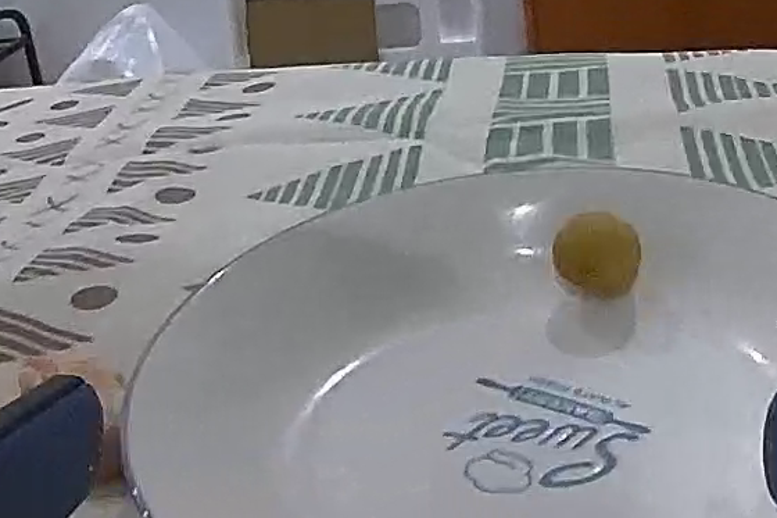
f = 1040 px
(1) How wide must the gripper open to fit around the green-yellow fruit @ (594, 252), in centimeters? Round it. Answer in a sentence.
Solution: The real-world width of the green-yellow fruit @ (594, 252) is close to 3 cm.
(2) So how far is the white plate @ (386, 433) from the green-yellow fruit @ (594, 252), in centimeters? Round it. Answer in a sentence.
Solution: As the crow flies, the white plate @ (386, 433) to the green-yellow fruit @ (594, 252) is 8 cm.
